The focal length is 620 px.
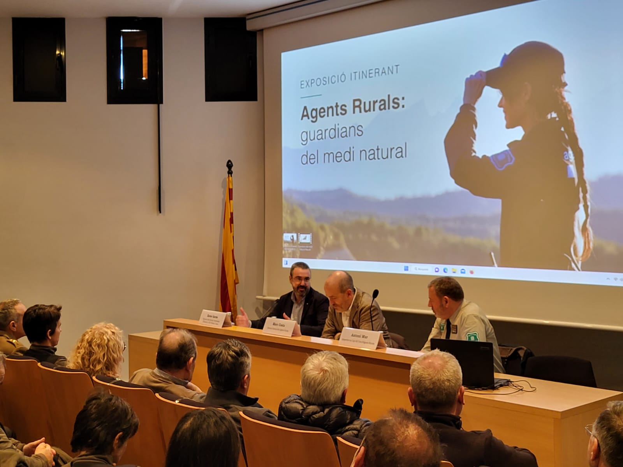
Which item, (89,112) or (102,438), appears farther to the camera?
(89,112)

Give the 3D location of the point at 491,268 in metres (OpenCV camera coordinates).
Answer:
(1.39, 0.27, 4.82)

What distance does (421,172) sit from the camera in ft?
17.4

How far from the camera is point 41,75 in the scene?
6512 mm

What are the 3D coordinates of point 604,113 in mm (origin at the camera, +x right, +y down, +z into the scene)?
(1948, -800, 4148)

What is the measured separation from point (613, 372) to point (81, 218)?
203 inches

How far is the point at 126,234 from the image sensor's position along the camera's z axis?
666 cm

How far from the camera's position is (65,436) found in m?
3.19

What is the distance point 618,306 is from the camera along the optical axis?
13.5 feet

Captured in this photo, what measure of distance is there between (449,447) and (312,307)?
10.5 ft

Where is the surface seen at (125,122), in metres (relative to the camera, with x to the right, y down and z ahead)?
(-1.98, -1.18, 6.65)

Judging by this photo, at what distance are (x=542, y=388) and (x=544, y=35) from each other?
269cm

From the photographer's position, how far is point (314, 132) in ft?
20.3

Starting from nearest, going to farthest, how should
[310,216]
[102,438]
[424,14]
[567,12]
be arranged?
[102,438] < [567,12] < [424,14] < [310,216]

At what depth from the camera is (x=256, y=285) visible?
6.95 m

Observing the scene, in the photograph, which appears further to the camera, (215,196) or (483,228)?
(215,196)

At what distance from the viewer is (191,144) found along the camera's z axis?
22.3ft

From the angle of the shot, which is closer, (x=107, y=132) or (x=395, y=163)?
(x=395, y=163)

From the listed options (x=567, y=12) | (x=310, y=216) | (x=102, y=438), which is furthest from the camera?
(x=310, y=216)

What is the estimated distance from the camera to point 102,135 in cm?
661

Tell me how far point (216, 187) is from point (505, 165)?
131 inches

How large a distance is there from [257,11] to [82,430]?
17.7 ft

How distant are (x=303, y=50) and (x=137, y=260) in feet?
9.21
